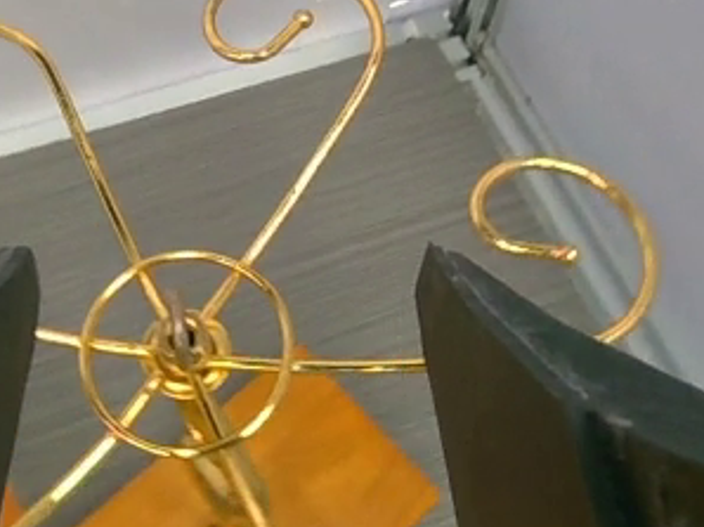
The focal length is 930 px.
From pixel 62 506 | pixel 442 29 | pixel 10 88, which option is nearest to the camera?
pixel 62 506

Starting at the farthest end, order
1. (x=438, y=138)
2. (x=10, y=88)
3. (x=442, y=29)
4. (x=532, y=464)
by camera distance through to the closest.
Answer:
(x=442, y=29)
(x=438, y=138)
(x=10, y=88)
(x=532, y=464)

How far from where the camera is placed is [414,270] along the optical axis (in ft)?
2.042

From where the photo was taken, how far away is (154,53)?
64.4 cm

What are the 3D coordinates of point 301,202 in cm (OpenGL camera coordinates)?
(-3.5, 4.2, -63.4)

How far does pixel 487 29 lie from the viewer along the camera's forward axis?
0.737m

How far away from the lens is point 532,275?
632 mm

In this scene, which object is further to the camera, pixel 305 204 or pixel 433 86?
pixel 433 86

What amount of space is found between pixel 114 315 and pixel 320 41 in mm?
264

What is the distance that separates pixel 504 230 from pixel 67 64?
32.0cm

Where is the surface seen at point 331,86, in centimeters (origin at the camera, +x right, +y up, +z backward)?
(-1.5, 13.1, -67.9)

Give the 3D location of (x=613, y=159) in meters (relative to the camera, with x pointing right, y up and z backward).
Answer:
(0.179, 0.073, -0.661)

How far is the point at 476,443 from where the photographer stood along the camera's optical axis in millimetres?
119

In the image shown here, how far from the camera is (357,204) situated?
639 mm

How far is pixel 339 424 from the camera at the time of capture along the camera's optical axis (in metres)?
0.554

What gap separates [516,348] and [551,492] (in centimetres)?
1.6

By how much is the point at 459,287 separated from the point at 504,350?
23mm

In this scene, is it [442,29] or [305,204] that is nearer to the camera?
[305,204]

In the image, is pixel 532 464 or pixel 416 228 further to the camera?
pixel 416 228

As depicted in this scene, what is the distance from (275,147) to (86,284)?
16.3cm

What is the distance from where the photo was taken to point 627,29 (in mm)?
592

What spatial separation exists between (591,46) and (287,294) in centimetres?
26.3

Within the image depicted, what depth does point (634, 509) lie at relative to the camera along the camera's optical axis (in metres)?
0.074
